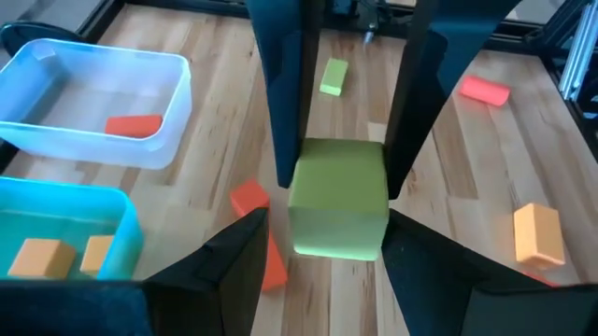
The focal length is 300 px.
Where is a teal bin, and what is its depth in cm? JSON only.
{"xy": [63, 211], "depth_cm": 29.7}
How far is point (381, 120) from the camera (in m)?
0.414
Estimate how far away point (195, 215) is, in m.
0.319
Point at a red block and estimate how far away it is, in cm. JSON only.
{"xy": [249, 197], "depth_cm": 30.2}
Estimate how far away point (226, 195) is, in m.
0.335
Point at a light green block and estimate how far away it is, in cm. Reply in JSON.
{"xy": [339, 192], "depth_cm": 8.7}
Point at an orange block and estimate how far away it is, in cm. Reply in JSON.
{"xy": [538, 236], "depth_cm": 30.4}
